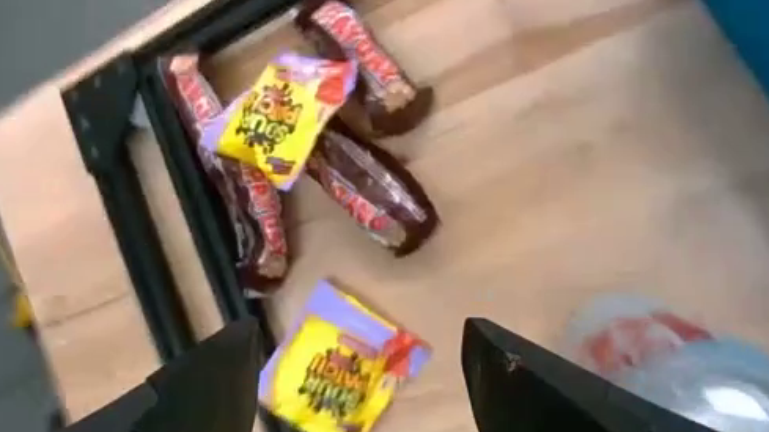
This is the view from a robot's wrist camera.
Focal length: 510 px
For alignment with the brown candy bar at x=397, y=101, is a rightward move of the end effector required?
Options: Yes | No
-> Yes
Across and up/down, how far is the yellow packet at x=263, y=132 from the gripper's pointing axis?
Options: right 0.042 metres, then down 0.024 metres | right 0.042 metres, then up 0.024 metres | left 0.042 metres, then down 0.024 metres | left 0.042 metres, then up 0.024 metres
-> left 0.042 metres, then up 0.024 metres
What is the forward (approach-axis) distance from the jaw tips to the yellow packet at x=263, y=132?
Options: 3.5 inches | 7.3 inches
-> 7.3 inches
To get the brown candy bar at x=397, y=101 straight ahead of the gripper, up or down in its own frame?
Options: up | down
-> up
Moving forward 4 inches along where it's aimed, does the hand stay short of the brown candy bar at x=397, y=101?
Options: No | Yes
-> Yes
